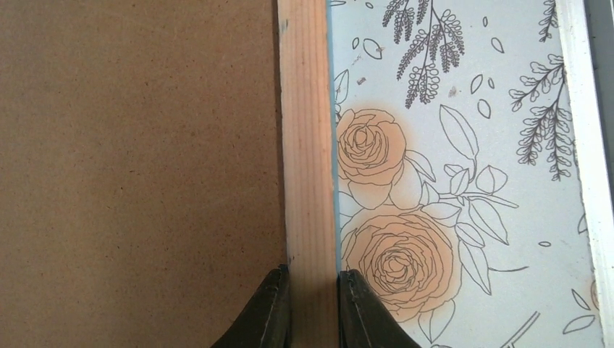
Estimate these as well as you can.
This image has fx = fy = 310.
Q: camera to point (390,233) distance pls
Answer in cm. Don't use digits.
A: Eleven centimetres.
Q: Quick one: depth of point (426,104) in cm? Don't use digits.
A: Eleven centimetres.
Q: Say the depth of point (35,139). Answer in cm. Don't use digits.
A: Twelve centimetres.
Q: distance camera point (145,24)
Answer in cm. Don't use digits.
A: Twelve centimetres.
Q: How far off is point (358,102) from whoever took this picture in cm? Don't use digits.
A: Eleven centimetres.
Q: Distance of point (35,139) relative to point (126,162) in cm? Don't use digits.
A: Four centimetres.
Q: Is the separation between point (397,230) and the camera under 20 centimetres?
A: Yes.
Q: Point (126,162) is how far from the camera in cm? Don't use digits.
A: Twelve centimetres.
